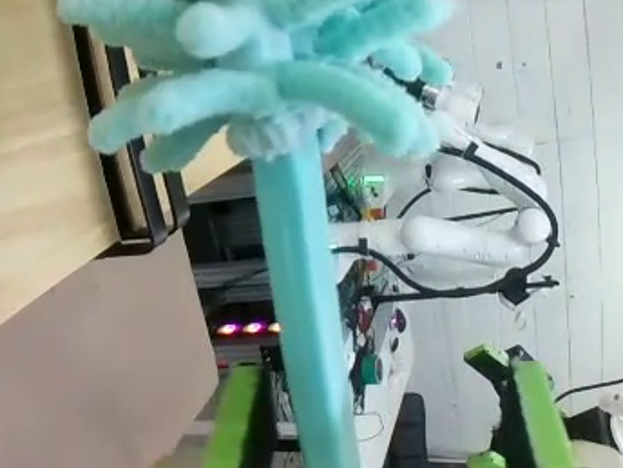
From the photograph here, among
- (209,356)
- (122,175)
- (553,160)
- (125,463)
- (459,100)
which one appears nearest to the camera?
(122,175)

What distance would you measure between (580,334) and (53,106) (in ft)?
12.08

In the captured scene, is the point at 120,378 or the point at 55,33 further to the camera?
the point at 120,378

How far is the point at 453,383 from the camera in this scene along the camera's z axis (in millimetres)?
3550

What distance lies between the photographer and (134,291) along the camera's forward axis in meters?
0.83

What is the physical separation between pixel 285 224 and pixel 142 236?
116mm

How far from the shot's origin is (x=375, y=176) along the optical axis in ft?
8.47

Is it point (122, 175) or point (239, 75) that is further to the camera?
point (122, 175)

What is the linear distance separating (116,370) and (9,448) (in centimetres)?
20.6

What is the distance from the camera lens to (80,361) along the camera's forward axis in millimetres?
711

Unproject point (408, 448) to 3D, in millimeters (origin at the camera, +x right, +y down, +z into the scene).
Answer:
(451, 1031, 3019)

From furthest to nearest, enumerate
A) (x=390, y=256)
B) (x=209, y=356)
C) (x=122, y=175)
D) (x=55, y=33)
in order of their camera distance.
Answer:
(x=390, y=256), (x=209, y=356), (x=122, y=175), (x=55, y=33)

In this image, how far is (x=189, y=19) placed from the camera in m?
0.10

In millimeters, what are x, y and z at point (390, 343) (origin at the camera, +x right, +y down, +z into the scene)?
(309, 436, 2577)

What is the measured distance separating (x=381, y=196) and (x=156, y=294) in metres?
1.78

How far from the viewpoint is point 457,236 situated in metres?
1.81

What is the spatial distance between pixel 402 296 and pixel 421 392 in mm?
1384

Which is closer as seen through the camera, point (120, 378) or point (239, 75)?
point (239, 75)

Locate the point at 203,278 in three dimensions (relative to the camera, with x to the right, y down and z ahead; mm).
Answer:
(-330, 135, 1989)

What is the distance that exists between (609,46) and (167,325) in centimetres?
277.0

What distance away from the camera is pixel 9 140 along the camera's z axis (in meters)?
0.18

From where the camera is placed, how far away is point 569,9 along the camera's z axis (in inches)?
113.75

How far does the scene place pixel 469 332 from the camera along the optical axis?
3414mm
